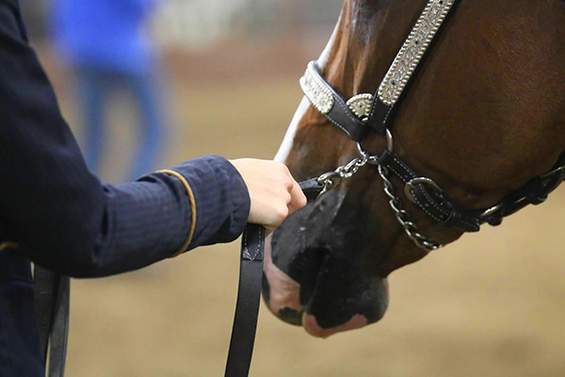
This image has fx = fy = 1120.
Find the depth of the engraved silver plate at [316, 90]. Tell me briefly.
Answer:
Roughly 5.4 ft from the viewpoint.
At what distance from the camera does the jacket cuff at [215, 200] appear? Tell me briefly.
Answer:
Depth: 4.3 ft.
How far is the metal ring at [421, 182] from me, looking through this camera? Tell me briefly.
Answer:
5.2 ft.
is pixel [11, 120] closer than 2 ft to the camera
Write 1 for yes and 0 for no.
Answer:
0
